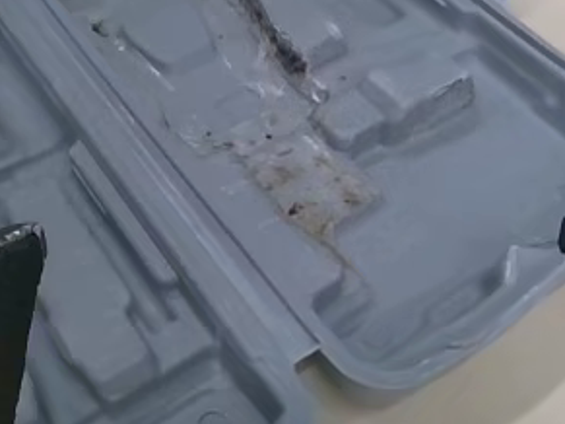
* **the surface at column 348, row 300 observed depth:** 200 mm.
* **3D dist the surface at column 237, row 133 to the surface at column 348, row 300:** 66 mm.
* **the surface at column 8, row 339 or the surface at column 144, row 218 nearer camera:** The surface at column 8, row 339.
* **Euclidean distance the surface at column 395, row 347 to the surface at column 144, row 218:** 73 mm.
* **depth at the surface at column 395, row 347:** 194 mm.
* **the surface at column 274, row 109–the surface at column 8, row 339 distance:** 161 mm.
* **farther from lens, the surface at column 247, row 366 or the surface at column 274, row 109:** The surface at column 274, row 109.
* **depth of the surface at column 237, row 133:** 235 mm.
